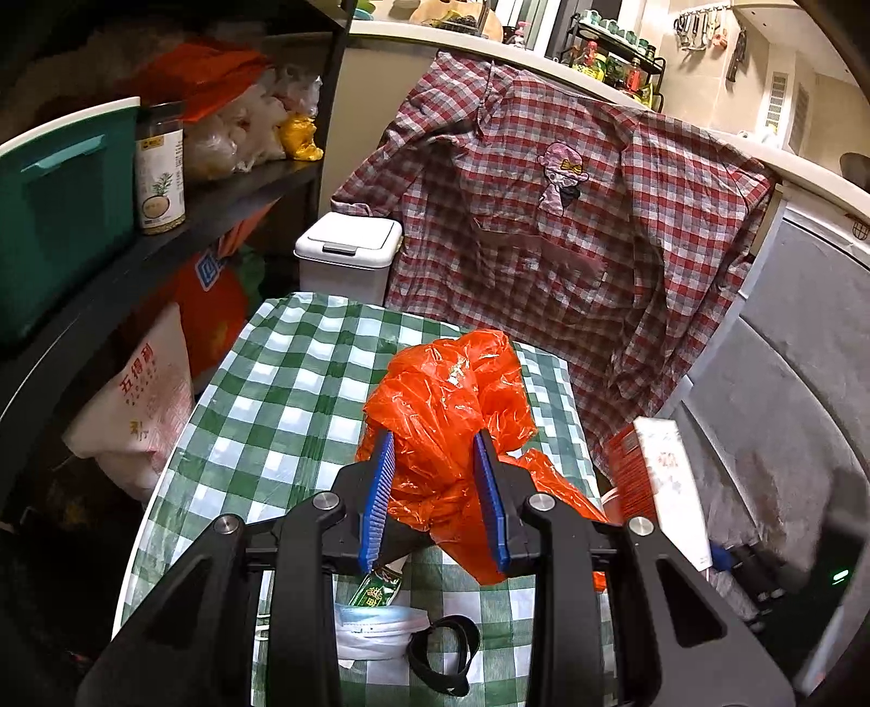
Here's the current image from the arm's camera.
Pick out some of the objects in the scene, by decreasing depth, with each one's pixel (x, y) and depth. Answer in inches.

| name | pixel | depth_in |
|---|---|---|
| white trash bin | [351, 257] | 23.0 |
| red plaid apron | [613, 242] | 22.8 |
| yellow plastic bag | [296, 134] | 22.7 |
| green packet | [380, 587] | 8.6 |
| blue face mask | [362, 633] | 6.5 |

